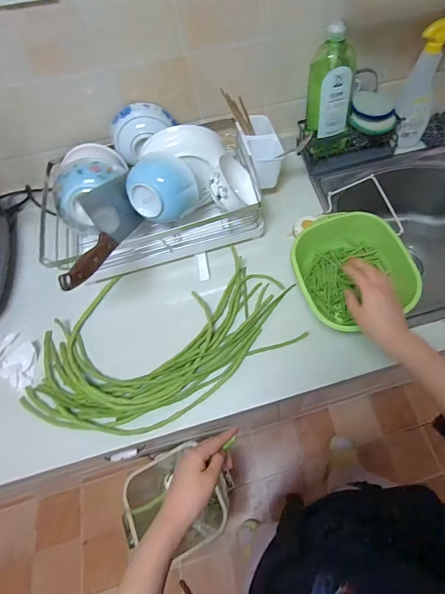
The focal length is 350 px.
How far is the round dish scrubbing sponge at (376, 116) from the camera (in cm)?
78.5
